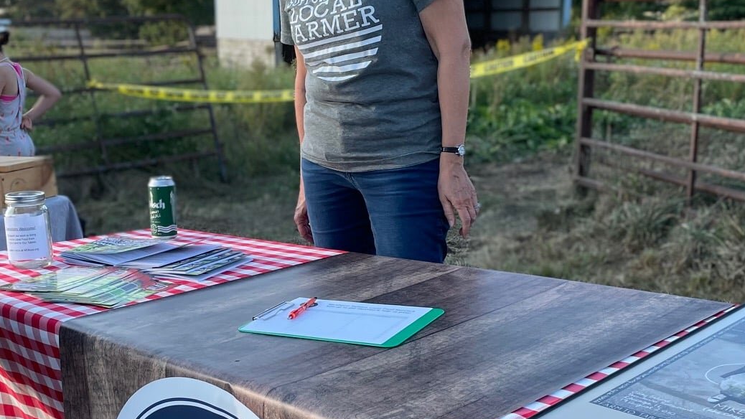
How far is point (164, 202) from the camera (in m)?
2.658
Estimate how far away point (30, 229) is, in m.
2.404
